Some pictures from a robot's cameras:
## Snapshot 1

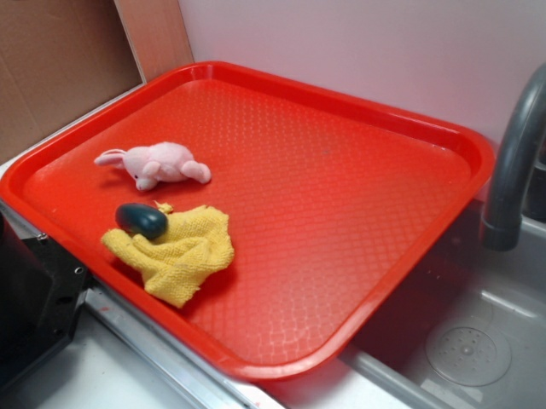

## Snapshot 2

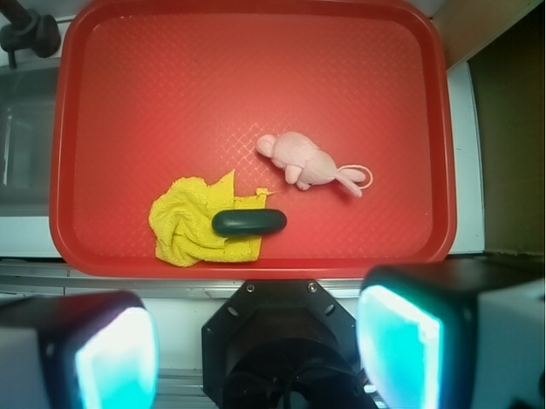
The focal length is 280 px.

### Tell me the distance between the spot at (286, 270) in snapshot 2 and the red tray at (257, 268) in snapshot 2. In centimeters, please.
It comes to 2.8 centimeters.

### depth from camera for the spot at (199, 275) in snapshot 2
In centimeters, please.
The camera is 26.4 centimeters from the spot at (199, 275) in snapshot 2.

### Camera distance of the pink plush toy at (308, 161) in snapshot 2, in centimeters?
Its depth is about 25.7 centimeters.

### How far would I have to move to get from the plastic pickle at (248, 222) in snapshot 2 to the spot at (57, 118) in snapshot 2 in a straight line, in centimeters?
Roughly 22.4 centimeters.

